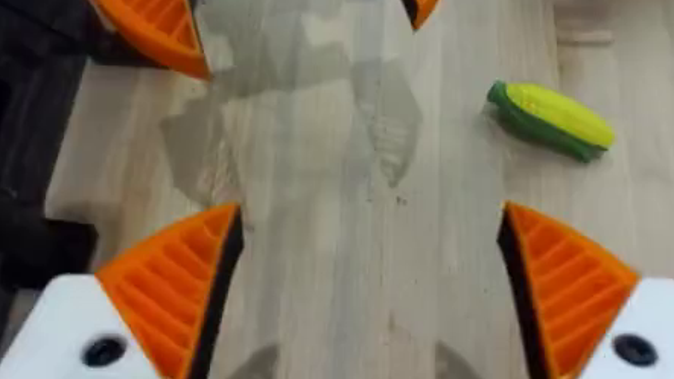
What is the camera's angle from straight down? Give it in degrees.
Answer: 25
